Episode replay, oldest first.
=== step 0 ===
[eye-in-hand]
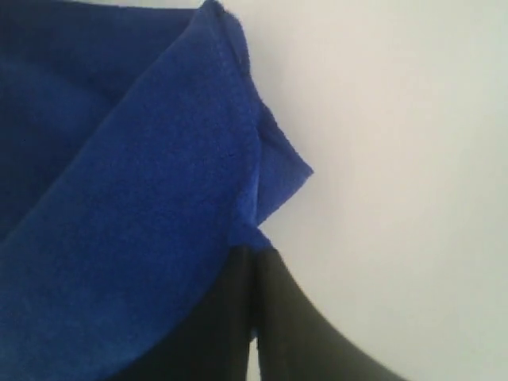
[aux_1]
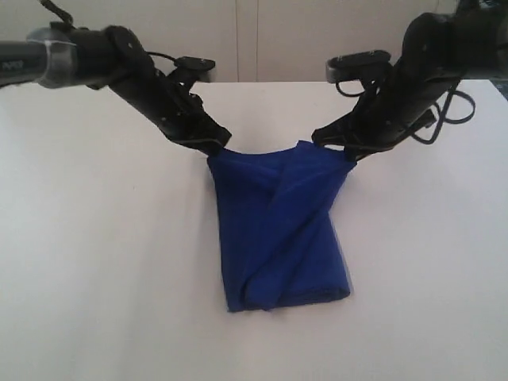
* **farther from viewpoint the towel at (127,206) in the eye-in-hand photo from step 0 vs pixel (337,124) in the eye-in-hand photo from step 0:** Pixel (337,124) in the eye-in-hand photo from step 0
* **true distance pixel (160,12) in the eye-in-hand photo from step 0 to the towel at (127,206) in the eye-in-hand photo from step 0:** 9.7 cm
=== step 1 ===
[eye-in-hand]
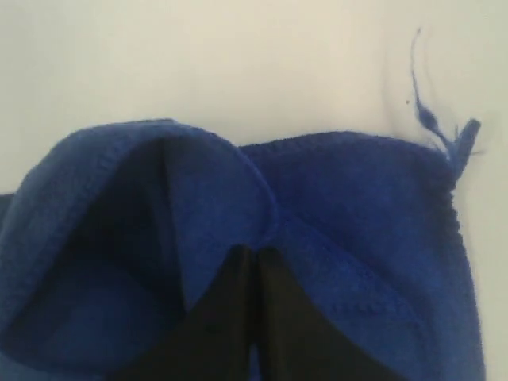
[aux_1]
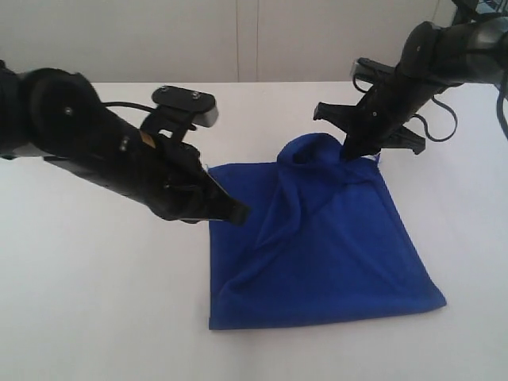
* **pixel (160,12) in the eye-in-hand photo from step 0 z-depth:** 18.9 cm
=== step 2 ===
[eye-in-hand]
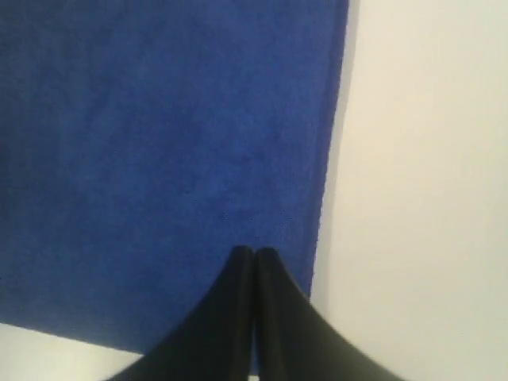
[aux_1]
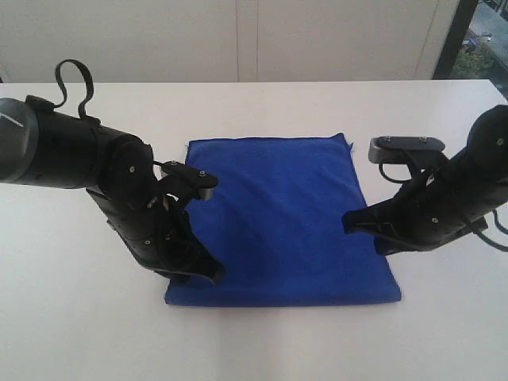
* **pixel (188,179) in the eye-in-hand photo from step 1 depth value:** 15.6 cm
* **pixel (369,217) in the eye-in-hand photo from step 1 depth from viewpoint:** 14.9 cm
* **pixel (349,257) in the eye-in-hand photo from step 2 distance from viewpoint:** 16.5 cm
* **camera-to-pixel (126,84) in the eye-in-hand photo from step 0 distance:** 18.5 cm
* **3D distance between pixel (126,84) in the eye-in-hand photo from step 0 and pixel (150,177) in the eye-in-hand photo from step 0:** 5.5 cm
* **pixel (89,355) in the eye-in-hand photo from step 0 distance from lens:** 15.4 cm
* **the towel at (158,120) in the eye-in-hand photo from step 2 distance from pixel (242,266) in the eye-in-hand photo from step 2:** 9.4 cm
